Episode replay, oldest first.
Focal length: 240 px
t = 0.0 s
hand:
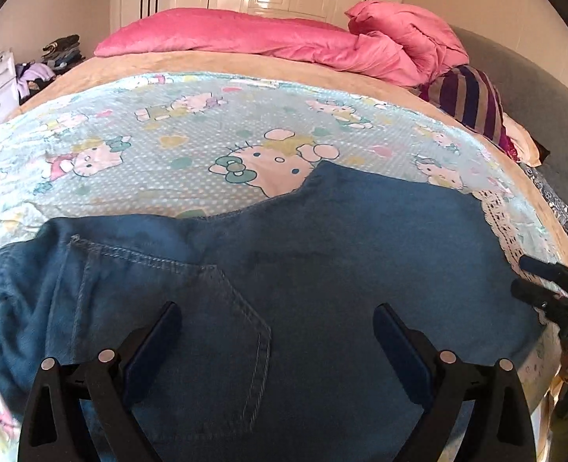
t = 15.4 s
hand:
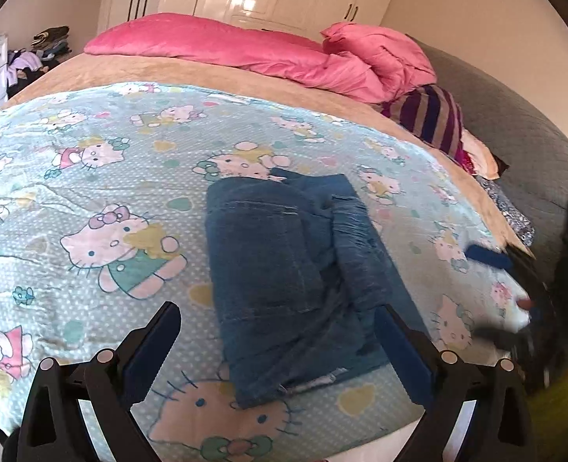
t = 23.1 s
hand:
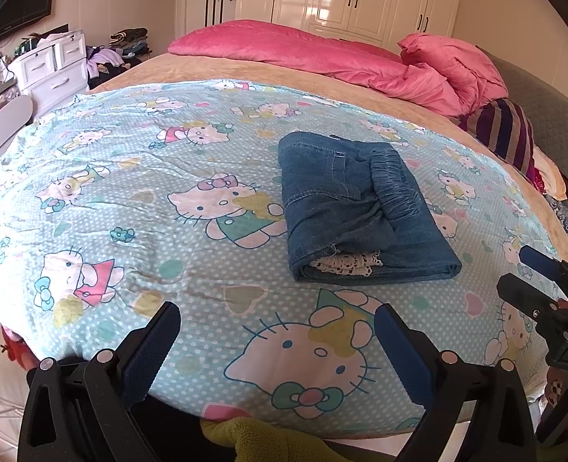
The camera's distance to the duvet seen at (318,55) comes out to 75 cm.
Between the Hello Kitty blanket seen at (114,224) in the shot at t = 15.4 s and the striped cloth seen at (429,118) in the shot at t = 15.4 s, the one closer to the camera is the Hello Kitty blanket.
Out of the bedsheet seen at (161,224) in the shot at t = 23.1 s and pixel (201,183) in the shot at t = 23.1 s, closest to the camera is the bedsheet seen at (161,224) in the shot at t = 23.1 s.
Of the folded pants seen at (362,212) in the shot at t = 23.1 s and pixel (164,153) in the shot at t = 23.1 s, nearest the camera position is the folded pants seen at (362,212) in the shot at t = 23.1 s.
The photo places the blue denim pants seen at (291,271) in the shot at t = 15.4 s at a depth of 17 cm.
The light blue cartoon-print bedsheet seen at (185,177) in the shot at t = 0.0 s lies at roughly 20 cm from the camera.
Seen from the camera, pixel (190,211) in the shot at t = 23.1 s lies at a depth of 23 cm.
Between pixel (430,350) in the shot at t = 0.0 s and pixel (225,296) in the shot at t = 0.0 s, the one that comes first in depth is pixel (430,350) in the shot at t = 0.0 s.
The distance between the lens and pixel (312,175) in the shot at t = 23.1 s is 23 cm.
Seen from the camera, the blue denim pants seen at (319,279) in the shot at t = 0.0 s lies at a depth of 14 cm.
